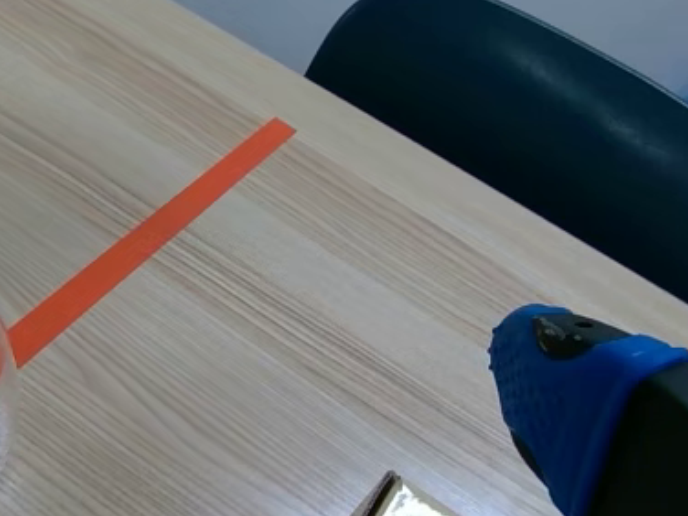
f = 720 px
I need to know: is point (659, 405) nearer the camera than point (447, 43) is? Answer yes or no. Yes
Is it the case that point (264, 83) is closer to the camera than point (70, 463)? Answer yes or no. No
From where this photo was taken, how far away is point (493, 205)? 20.9 inches
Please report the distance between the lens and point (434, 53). 22.7 inches
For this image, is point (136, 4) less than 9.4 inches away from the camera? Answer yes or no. No
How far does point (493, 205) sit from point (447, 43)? 5.5 inches
